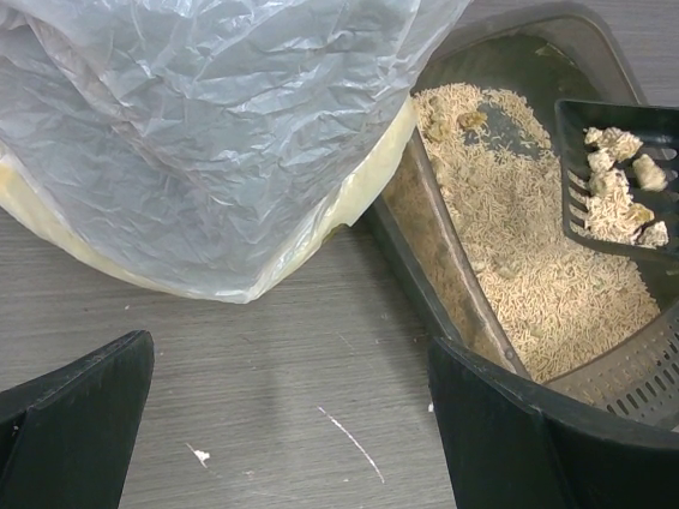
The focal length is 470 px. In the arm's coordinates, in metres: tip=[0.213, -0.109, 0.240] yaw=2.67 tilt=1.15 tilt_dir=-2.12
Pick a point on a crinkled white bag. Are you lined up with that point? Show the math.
Crinkled white bag: at (184, 143)
Spot straight below the gripper: (235, 387)
Offset right in the picture ≈ -0.036 m
Offset up in the picture ≈ 0.062 m
Picture right, in the arm's axes = (cos(yaw), sin(yaw)) = (cos(2.67), sin(2.67)) = (-0.891, 0.454)
Picture up, in the arm's axes = (-sin(yaw), cos(yaw)) = (-0.454, -0.891)
Move = offset right × picture right + offset up × picture up = -0.036 × (-0.891, 0.454) + 0.062 × (-0.454, -0.891) = (0.004, -0.072) m
Goal = tip + move = (0.213, -0.109) + (0.004, -0.072) = (0.217, -0.181) m
Length of the move = √(0.004² + (-0.072)²) = 0.072 m
Lined up (within 0.02 m)? 0.072 ≥ 0.02, so no
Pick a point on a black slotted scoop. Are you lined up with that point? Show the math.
Black slotted scoop: at (653, 125)
Spot straight below the gripper: (235, 387)
Offset right in the picture ≈ 0.252 m
Offset up in the picture ≈ 0.163 m
Picture right, in the arm's axes = (cos(yaw), sin(yaw)) = (cos(2.67), sin(2.67)) = (-0.891, 0.454)
Picture up, in the arm's axes = (-sin(yaw), cos(yaw)) = (-0.454, -0.891)
Move = offset right × picture right + offset up × picture up = 0.252 × (-0.891, 0.454) + 0.163 × (-0.454, -0.891) = (-0.299, -0.031) m
Goal = tip + move = (0.213, -0.109) + (-0.299, -0.031) = (-0.086, -0.140) m
Length of the move = √((-0.299)² + (-0.031)²) = 0.301 m
Lined up (within 0.02 m)? 0.301 ≥ 0.02, so no
